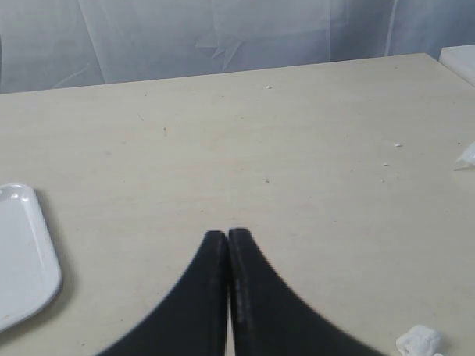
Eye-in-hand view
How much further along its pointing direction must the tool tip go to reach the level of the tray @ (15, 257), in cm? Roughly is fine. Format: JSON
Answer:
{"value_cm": 20}
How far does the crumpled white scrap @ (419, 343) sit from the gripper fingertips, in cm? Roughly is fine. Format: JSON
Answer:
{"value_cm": 20}
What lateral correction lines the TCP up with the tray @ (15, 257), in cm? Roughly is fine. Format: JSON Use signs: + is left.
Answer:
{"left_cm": 19}
